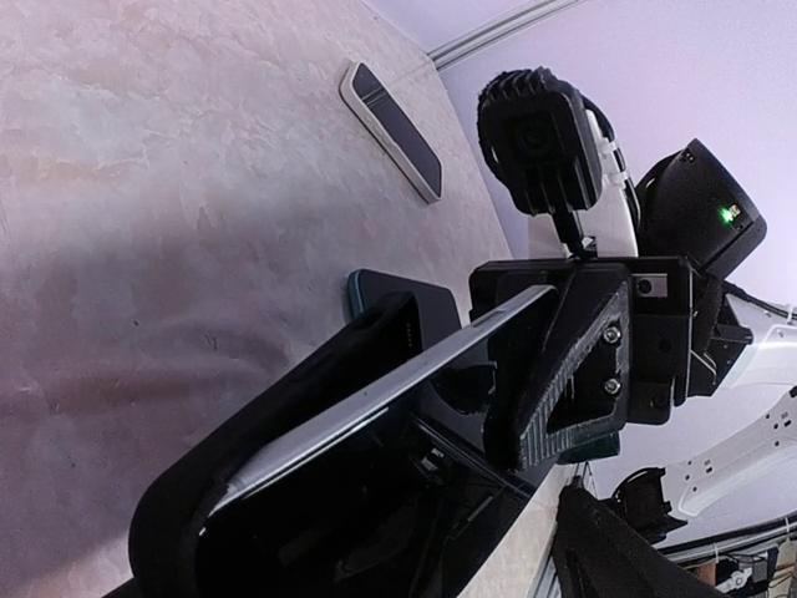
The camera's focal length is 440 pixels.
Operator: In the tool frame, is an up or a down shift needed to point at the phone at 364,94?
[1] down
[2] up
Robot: [2]
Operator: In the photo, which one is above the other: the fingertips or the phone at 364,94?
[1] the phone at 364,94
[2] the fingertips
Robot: [1]
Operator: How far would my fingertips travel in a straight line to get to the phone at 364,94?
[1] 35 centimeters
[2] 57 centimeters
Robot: [1]
